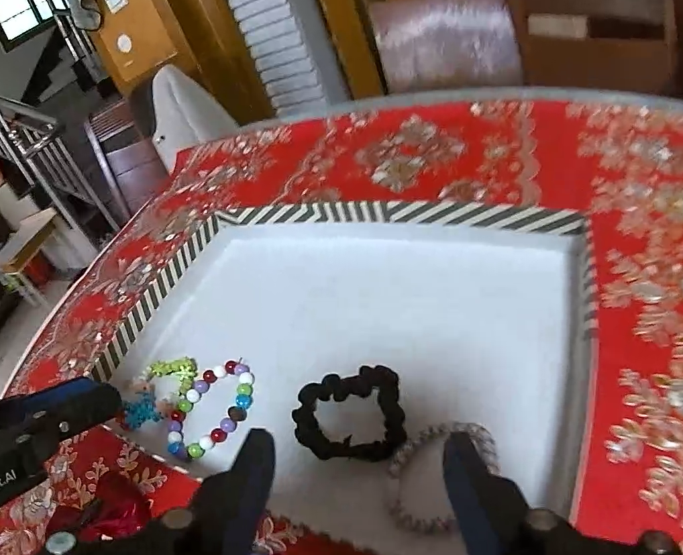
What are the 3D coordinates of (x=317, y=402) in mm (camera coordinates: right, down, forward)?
(-15, 75, 239)

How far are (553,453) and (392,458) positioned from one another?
0.083 m

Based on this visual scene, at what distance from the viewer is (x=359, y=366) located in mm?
249

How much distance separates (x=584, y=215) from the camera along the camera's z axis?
23.7 cm

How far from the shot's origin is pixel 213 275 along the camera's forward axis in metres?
0.380

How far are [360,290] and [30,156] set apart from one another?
2.282 meters

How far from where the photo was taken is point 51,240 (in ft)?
7.973

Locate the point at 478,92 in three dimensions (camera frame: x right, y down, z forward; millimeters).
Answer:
(195, -276, 536)

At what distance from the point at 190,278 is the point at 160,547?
1.080 feet

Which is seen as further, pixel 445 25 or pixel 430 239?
pixel 445 25

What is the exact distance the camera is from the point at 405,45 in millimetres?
914

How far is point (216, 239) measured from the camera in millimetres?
396

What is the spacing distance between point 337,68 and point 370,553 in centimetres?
132.8

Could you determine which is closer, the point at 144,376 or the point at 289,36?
the point at 144,376

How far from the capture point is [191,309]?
1.157 ft

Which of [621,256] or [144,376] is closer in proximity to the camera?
[621,256]

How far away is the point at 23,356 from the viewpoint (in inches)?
17.03

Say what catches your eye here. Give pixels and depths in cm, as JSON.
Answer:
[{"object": "tray", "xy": [586, 284], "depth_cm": 20.8}]
